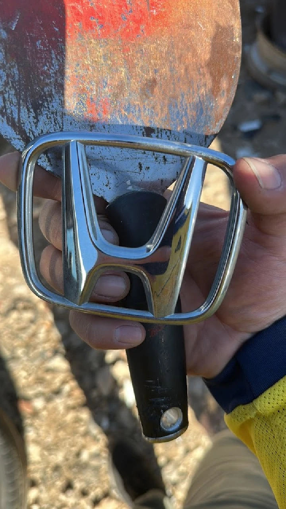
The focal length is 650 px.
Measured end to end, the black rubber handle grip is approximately 13.7 cm.
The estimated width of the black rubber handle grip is 3.3 cm.
